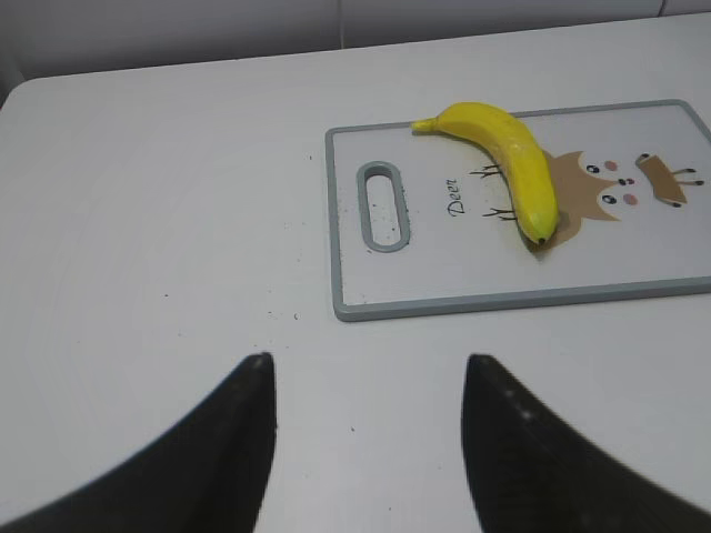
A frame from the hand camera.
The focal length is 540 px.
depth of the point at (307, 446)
34.3 cm
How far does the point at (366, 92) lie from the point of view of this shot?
58.6 cm
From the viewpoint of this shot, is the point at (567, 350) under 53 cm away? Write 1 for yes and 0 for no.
1
